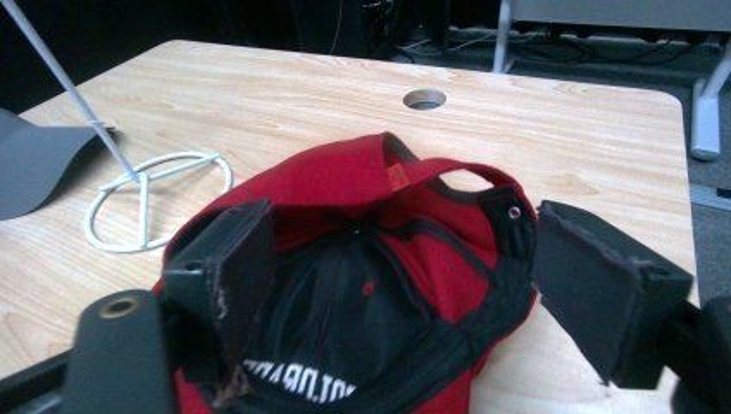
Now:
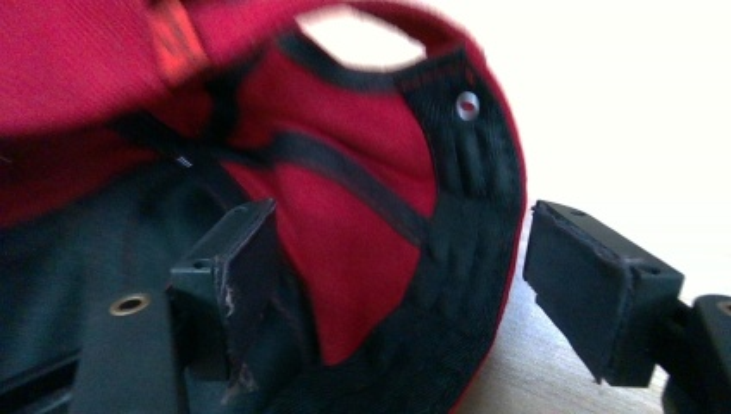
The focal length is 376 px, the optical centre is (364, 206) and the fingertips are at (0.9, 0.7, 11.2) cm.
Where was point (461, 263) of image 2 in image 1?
[511, 287]
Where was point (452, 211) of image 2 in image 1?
[506, 264]
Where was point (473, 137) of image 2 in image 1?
[517, 227]
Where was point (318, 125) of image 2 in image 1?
[437, 217]
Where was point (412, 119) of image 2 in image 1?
[485, 217]
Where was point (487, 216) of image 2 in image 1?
[524, 267]
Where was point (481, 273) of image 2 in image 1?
[521, 291]
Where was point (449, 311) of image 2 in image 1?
[502, 309]
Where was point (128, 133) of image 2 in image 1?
[326, 215]
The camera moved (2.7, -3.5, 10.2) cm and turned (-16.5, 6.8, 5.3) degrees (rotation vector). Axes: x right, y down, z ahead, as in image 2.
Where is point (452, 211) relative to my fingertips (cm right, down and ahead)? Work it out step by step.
Match in image 1: (506, 264)
Lens distortion: small
Corrected for the turn = (506, 264) rotated by (16.5, -6.8, -5.3) degrees = (457, 144)
Parallax in y = 144 − 211 = -67 px
Pixels from centre = 144 − 206 = -62 px
Depth = (focal length × move down − pixels from centre × move ahead) / parallax = (376 × (-3.5) − (-62) × 10.2) / (-67) = (-1316 − (-632.4)) / (-67) = -683.6 / (-67) = 10.2 cm
Right of the camera = (x − centre x) × depth / focal length = (452 − 364) × 10.2 / 376 = 2.4 cm
Down from the camera = (y − centre y) × depth / focal length = (211 − 206) × 10.2 / 376 = 0.1 cm
Offset = (right, down, depth) − fingertips = (2.4, 0.1, 10.2) − (0.9, 0.7, 11.2) = (1.5, -0.6, -1.0) cm
Is that point where the fingertips would close? yes
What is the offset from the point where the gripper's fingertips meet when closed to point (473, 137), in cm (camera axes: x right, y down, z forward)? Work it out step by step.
Match in image 1: (517, 227)
Lens distortion: small, but the point shifts too little to triangulate reliably
Estimated depth ≈ 10.2 cm
Right of the camera = (x − centre x) × depth / focal length = (473 − 364) × 10.2 / 376 = 3.0 cm
Down from the camera = (y − centre y) × depth / focal length = (137 − 206) × 10.2 / 376 = -1.9 cm
Offset = (right, down, depth) − fingertips = (3.0, -1.9, 10.2) − (0.9, 0.7, 11.2) = (2.1, -2.6, -1.0) cm
Is that point where the fingertips would close? no
